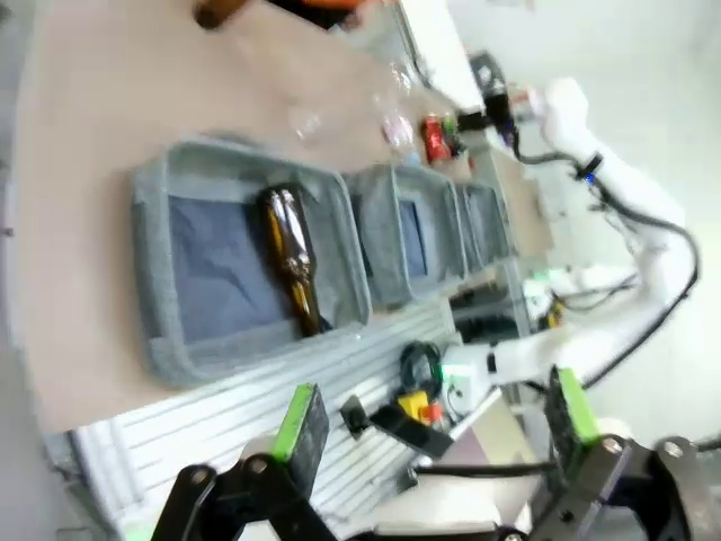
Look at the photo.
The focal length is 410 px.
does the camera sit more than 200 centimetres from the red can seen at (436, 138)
no

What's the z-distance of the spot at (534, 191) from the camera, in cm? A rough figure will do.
248 centimetres

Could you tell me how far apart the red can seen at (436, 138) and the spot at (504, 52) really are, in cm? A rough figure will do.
271 centimetres

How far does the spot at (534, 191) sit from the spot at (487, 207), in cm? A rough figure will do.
160 centimetres

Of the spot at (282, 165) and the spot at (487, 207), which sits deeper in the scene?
the spot at (487, 207)

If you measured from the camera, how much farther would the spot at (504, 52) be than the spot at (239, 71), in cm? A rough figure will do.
242 centimetres

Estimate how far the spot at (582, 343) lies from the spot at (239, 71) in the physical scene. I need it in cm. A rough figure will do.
91 centimetres

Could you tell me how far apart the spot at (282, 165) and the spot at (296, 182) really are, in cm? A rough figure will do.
6 centimetres

